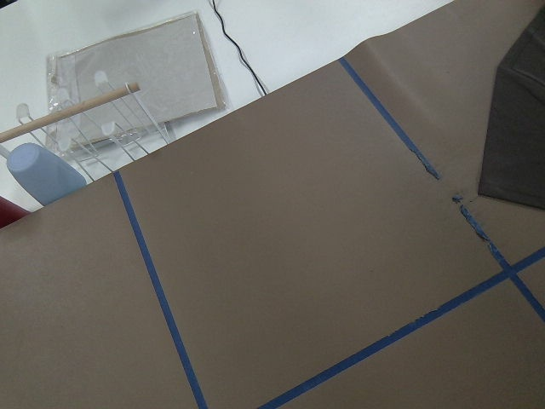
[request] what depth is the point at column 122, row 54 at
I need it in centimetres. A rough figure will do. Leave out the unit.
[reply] 85
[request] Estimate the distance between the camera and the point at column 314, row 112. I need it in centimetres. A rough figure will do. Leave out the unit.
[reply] 61
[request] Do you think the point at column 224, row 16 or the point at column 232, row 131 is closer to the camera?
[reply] point at column 232, row 131
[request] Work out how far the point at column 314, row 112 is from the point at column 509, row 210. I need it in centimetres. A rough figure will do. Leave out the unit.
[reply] 30
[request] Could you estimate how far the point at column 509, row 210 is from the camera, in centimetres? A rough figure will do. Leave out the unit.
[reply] 51
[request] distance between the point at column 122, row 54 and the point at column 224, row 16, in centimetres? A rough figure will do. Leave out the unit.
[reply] 23
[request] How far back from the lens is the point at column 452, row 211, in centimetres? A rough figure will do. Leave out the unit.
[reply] 52
